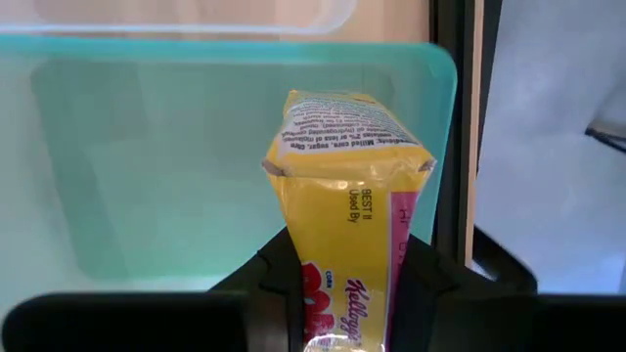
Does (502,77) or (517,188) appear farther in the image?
(517,188)

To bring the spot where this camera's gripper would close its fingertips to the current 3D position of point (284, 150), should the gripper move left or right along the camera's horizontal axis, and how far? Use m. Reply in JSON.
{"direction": "left", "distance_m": 0.017}

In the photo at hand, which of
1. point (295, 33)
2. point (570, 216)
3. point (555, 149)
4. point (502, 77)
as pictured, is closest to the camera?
point (295, 33)

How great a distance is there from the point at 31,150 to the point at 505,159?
4.280 ft

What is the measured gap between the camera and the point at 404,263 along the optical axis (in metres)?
0.073

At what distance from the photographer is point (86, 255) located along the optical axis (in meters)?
0.241

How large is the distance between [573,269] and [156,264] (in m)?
1.712

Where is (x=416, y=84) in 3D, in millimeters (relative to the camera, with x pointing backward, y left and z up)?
(-219, -72, 62)

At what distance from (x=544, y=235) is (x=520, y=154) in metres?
0.393

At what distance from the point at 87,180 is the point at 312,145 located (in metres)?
0.214

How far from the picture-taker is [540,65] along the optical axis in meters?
1.057

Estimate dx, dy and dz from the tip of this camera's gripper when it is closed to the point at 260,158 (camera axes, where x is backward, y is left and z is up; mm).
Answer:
(-119, 47, 29)

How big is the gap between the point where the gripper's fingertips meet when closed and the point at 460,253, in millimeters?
182

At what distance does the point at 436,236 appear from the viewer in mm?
251

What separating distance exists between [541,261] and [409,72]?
150.2 centimetres

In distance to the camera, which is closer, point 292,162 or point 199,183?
point 292,162

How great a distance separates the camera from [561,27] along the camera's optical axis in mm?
1026

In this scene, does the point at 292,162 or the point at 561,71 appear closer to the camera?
the point at 292,162

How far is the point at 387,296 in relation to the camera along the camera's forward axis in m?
0.076

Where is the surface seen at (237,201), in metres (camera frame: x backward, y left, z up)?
(-0.237, 0.055, -0.021)

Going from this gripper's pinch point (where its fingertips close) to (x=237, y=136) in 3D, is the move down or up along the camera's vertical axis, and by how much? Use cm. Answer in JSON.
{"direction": "up", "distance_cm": 4.5}

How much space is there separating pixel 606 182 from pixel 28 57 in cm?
168.4

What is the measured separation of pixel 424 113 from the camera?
0.736 feet

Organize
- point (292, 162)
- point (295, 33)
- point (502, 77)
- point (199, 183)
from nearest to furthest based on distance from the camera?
point (292, 162), point (295, 33), point (199, 183), point (502, 77)

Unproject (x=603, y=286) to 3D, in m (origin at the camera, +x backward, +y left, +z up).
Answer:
(-1.410, -1.305, -0.500)

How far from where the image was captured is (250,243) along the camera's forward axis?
24.9cm

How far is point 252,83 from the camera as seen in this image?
0.211m
